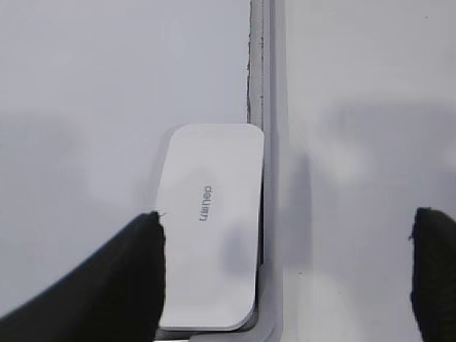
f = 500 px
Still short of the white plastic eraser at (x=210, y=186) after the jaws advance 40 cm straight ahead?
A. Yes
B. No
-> B.
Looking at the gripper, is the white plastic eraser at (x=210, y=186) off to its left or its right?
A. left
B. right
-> A.
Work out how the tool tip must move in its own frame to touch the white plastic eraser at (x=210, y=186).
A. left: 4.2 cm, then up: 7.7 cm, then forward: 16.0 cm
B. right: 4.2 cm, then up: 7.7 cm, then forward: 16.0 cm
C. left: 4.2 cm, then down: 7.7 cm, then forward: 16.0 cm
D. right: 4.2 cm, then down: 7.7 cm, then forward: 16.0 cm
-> C.
